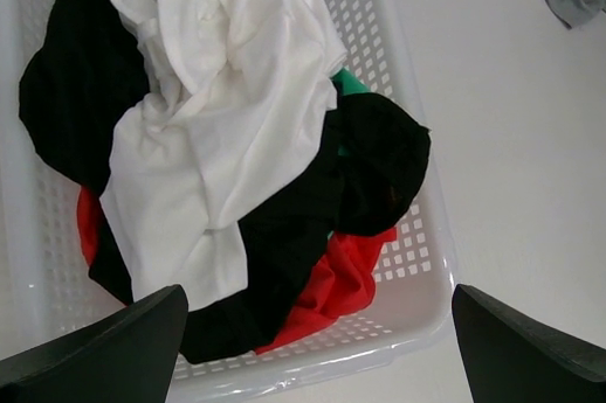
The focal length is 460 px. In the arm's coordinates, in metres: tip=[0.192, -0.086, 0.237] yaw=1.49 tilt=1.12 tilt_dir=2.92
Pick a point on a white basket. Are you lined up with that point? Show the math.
White basket: pixel (59, 300)
Where the gripper would land if lowered straight down: (260, 314)
Gap right in the picture ~ -0.112 m
Gap up in the picture ~ 0.006 m
Picture right, in the arm's axes = (cos(yaw), sin(yaw)) = (cos(1.49), sin(1.49)) = (0.081, 0.997)
Picture up, in the arm's axes = (-sin(yaw), cos(yaw)) = (-0.997, 0.081)
Move = gap right * picture right + gap up * picture up = -0.112 * (0.081, 0.997) + 0.006 * (-0.997, 0.081) = (-0.015, -0.111) m
Goal = tip + move = (0.192, -0.086) + (-0.015, -0.111) = (0.177, -0.197) m
Length of the move = sqrt((-0.015)**2 + (-0.111)**2) = 0.112 m
Lined up (within 0.02 m)? 0.112 >= 0.02, so no
